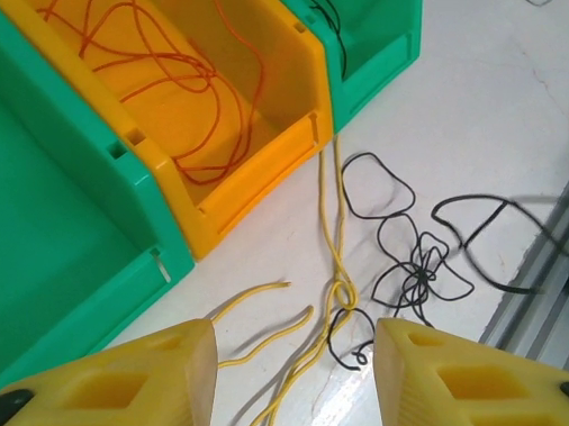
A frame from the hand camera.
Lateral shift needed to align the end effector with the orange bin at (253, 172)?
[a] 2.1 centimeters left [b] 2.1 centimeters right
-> a
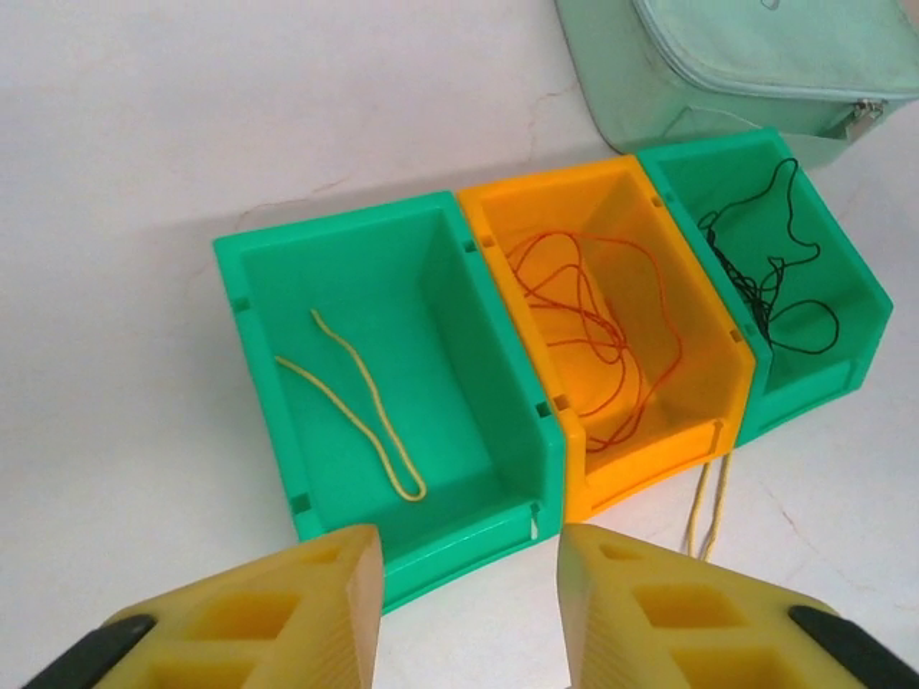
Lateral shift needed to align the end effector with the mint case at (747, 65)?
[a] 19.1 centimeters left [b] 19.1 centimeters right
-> b
